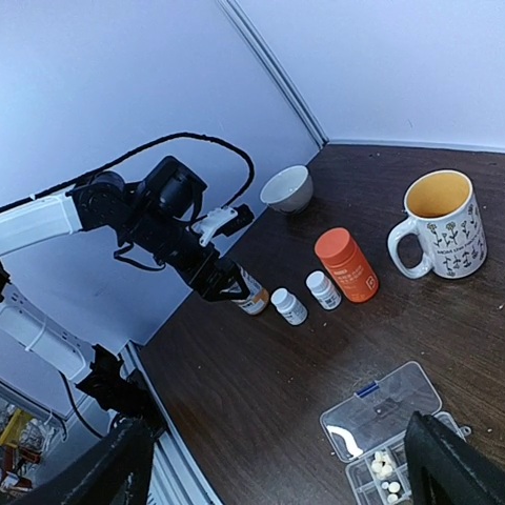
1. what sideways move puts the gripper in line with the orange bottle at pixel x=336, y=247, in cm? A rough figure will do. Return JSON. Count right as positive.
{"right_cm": 8}
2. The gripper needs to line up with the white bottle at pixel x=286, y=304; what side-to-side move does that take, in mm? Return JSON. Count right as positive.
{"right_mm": 18}
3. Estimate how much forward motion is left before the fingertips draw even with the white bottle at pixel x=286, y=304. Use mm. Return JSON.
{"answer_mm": 382}
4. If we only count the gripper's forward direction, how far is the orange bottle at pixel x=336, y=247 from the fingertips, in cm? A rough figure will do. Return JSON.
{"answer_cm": 35}
